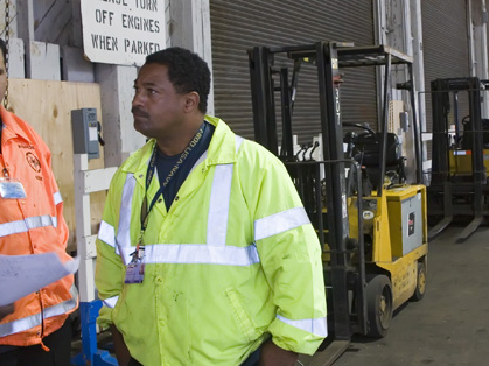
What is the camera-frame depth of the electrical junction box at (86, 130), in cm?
596.1
